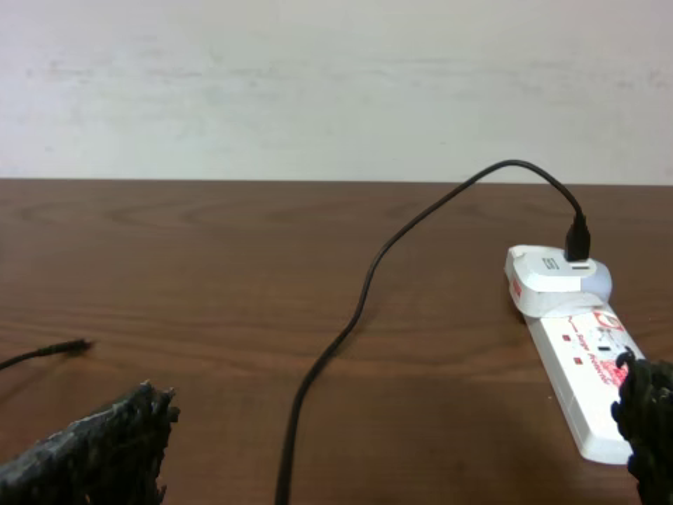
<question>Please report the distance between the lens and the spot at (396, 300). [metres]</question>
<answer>0.394 metres.</answer>
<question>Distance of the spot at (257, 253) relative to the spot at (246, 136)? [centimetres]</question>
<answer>20.0 centimetres.</answer>
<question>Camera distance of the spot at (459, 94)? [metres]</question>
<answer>0.542 metres.</answer>
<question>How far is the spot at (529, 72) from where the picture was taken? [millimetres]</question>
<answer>521 millimetres.</answer>
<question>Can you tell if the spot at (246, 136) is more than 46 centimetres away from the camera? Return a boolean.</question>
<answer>True</answer>
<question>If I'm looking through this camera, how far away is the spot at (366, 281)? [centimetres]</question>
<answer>40.1 centimetres.</answer>
